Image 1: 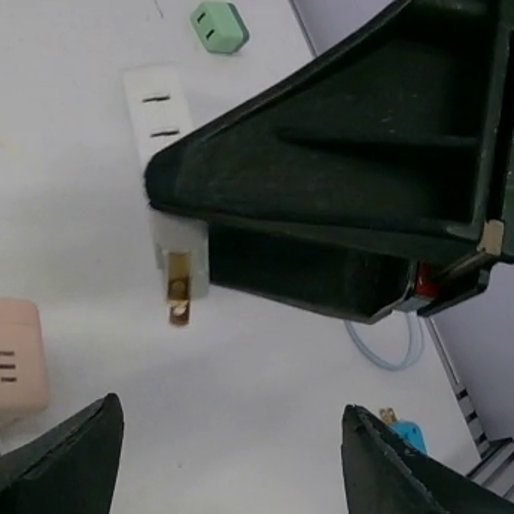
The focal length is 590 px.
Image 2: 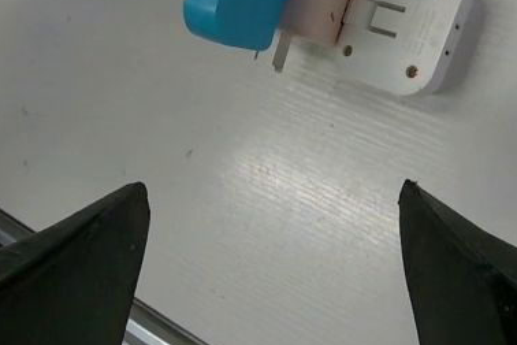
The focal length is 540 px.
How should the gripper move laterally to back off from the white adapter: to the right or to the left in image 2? left
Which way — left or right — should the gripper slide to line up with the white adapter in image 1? left
